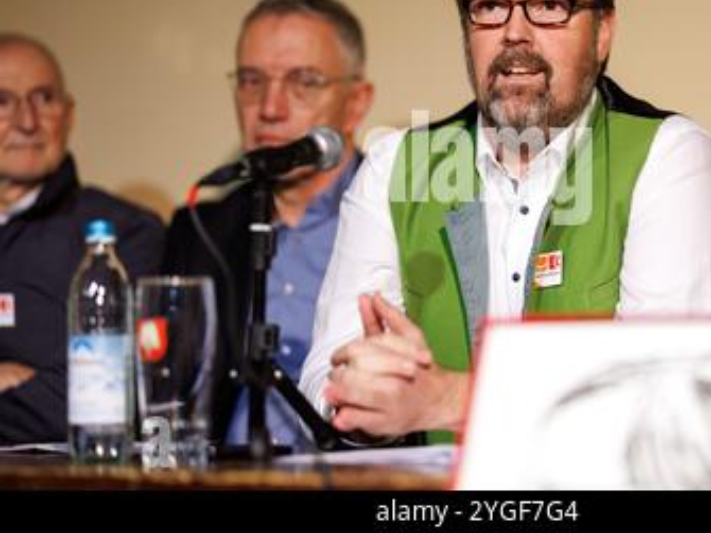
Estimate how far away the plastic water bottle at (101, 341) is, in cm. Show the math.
Edges: (101, 219), (101, 462)
True span parallel to the image plane ~ 20.7 cm
Span in pixels = 462 - 219 = 243 px
Focal length ~ 2530 px
Distance = focal length * true span / span in pixels = 2530 * 20.7 / 243 = 215.5 cm
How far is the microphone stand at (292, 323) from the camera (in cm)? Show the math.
Edges: (347, 167), (320, 446)
True span parallel to the image plane ~ 24.4 cm
Span in pixels = sqrt((347 - 320)**2 + (446 - 167)**2) = 280 px
Distance = focal length * true span / span in pixels = 2530 * 24.4 / 280 = 220.5 cm
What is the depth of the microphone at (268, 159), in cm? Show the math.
Edges: (193, 186), (341, 136)
True span parallel to the image plane ~ 13.8 cm
Span in pixels = sqrt((341 - 193)**2 + (186 - 136)**2) = 156 px
Distance = focal length * true span / span in pixels = 2530 * 13.8 / 156 = 223.8 cm
